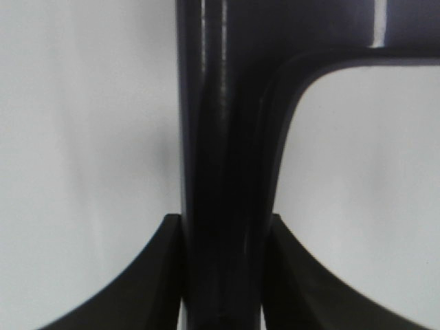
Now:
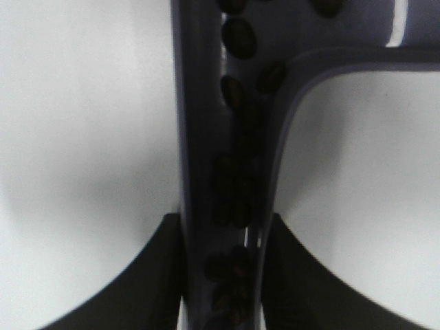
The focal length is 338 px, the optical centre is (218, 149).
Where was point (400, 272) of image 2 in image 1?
[336, 233]
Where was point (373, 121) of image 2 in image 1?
[306, 127]
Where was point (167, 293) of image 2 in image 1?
on the gripper
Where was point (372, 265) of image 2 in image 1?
[317, 227]
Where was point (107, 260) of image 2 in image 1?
[137, 228]
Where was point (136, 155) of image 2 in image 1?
[162, 149]
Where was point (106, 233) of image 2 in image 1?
[138, 206]
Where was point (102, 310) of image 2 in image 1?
on the gripper
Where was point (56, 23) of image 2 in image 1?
[122, 69]
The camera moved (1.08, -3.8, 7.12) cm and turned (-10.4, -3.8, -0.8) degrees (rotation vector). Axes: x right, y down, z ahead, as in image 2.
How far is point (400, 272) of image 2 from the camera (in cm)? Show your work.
In image 1: (336, 233)
Lens distortion: small
Corrected for the turn = (336, 233) rotated by (10.4, 3.8, 0.8) degrees = (357, 173)
Shift in y = 173 - 272 = -99 px
Pixels from centre = 173 - 149 = 24 px
Depth = (focal length * move down - pixels from centre * move ahead) / shift = (338 * (-3.8) - 24 * 7.12) / (-99) = (-1284.4 - 170.88) / (-99) = -1455.28 / (-99) = 14.7 cm
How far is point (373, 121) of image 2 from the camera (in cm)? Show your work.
In image 1: (306, 127)
Lens distortion: small
Corrected for the turn = (306, 127) rotated by (10.4, 3.8, 0.8) degrees = (334, 64)
Shift in y = 64 - 121 = -57 px
Pixels from centre = 64 - 149 = -85 px
Depth = (focal length * move down - pixels from centre * move ahead) / shift = (338 * (-3.8) - (-85) * 7.12) / (-57) = (-1284.4 - (-605.2)) / (-57) = -679.2 / (-57) = 11.9 cm
